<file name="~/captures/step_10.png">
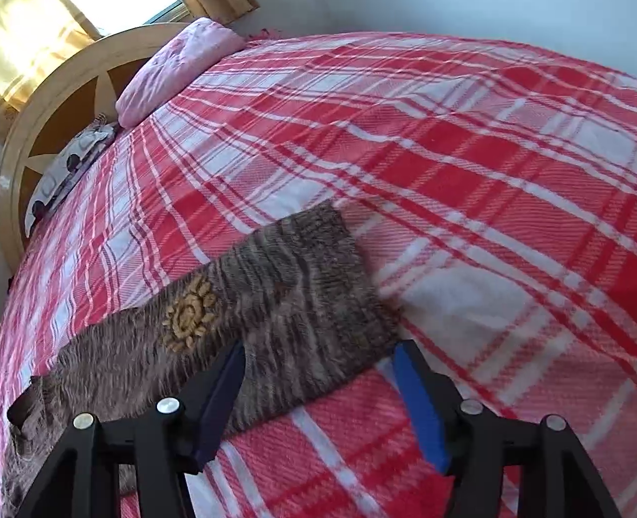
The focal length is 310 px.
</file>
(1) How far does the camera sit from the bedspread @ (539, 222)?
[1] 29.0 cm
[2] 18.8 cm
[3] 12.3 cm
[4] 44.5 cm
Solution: 3
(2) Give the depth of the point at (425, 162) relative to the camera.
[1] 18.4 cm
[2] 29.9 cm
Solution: 1
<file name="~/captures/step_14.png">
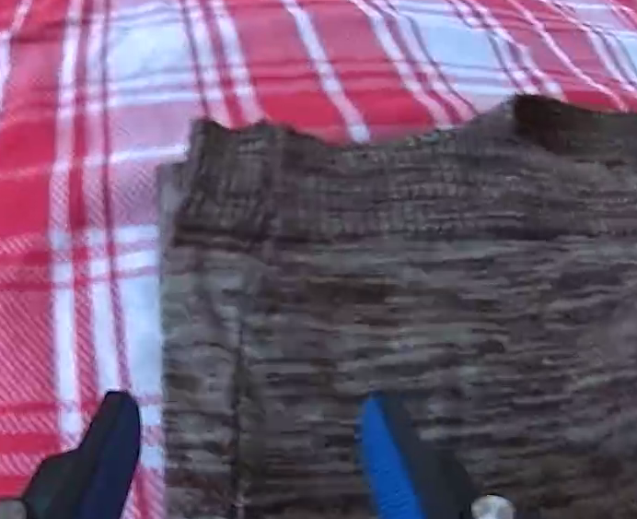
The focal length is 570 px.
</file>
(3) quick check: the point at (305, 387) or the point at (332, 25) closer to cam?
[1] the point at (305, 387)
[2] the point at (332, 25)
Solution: 1
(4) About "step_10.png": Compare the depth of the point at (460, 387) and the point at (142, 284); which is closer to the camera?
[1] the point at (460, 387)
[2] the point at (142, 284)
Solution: 1
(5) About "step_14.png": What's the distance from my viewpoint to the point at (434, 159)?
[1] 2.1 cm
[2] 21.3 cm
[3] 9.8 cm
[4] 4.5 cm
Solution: 2
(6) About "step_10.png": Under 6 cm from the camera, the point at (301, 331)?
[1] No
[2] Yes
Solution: 1
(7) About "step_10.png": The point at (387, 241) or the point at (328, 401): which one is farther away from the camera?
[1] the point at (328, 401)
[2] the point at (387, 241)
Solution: 2
